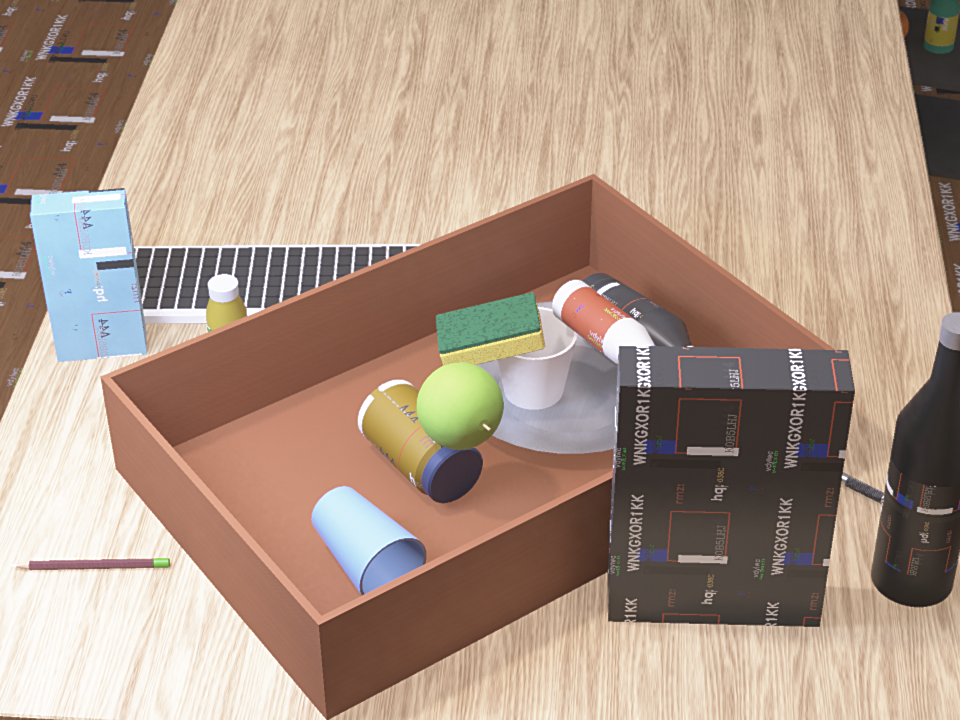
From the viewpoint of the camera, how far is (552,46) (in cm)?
258.2

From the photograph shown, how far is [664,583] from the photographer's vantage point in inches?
68.23

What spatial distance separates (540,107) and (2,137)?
1.538 metres

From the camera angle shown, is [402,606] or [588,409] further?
[588,409]

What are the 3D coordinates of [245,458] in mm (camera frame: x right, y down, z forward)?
(-235, 99, 1941)

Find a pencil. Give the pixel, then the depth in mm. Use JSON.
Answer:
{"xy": [95, 564], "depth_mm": 1819}

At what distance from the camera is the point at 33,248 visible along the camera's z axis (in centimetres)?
336.7

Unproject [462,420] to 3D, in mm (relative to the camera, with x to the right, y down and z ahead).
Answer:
(-16, 56, 1794)

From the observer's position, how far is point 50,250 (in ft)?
6.484

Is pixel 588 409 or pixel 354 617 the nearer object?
pixel 354 617

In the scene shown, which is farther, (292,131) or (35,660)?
(292,131)

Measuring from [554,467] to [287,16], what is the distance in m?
0.986

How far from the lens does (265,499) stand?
6.213 feet

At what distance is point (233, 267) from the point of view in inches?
85.63

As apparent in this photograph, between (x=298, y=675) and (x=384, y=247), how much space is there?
0.645m

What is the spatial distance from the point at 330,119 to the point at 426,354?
0.497 meters

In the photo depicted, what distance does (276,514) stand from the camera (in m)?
1.877

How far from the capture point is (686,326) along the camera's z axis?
2.073 m
